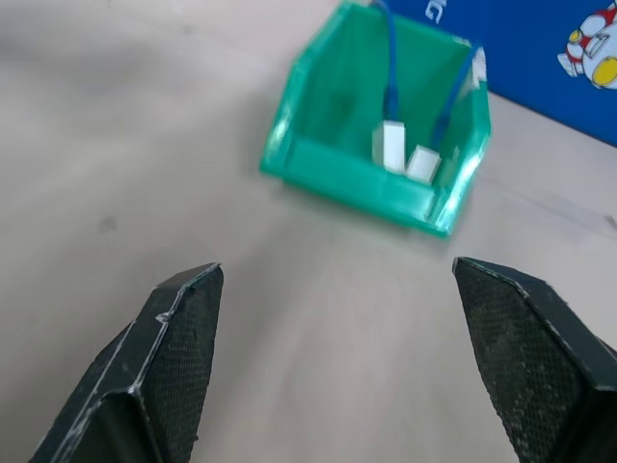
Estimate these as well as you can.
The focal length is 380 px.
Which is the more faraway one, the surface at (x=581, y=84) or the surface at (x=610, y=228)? the surface at (x=581, y=84)
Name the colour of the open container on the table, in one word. Green
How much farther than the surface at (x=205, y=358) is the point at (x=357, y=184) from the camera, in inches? 5.4 inches
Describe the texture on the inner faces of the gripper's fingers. The inner faces have a fine, mesh-like texture.
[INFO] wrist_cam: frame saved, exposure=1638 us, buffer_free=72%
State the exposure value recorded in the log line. 1638 us
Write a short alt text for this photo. A gripper's two dark fingers point towards a green open container holding blue cables with white ends.
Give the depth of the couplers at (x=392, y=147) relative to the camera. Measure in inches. 9.8 inches
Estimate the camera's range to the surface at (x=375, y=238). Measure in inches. 9.5 inches
